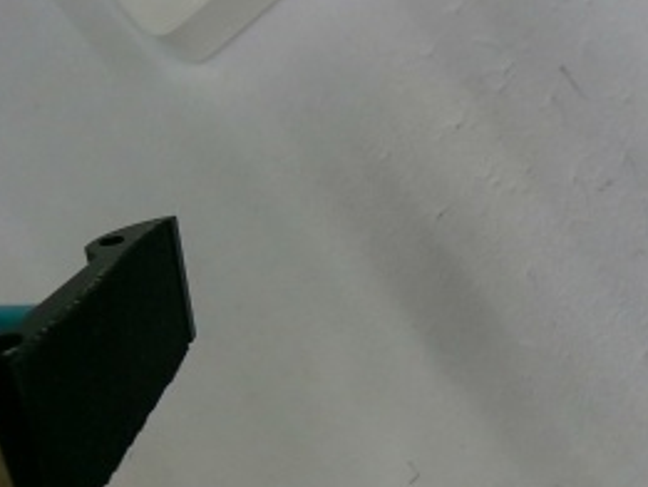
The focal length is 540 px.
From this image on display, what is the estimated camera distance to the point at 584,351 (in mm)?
186

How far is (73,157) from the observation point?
0.704 feet

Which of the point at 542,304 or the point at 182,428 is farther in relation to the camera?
the point at 182,428

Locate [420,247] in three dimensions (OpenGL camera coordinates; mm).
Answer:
(35, -1, -194)

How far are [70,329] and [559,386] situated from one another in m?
0.17

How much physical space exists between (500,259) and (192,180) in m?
0.12

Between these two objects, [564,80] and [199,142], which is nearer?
[564,80]

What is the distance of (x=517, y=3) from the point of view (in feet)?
0.61

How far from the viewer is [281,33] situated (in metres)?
0.20

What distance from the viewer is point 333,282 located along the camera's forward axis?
7.87 inches

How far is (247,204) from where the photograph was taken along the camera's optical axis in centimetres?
20.4

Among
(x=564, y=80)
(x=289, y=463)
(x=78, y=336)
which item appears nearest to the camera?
(x=78, y=336)

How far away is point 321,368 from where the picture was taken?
20.2cm

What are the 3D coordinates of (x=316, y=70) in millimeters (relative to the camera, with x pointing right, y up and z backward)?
(-2, 63, -198)

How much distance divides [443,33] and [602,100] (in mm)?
62

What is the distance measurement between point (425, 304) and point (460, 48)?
9.4 cm

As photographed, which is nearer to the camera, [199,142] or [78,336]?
[78,336]

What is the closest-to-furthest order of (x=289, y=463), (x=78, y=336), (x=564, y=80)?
(x=78, y=336), (x=564, y=80), (x=289, y=463)

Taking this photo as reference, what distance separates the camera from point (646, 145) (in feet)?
0.59

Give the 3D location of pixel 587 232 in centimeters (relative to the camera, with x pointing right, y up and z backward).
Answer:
(9.5, 0.4, -18.4)

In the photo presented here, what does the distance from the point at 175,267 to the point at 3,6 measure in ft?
0.58

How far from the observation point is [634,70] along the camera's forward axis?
0.589ft

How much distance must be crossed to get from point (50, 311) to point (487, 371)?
157mm
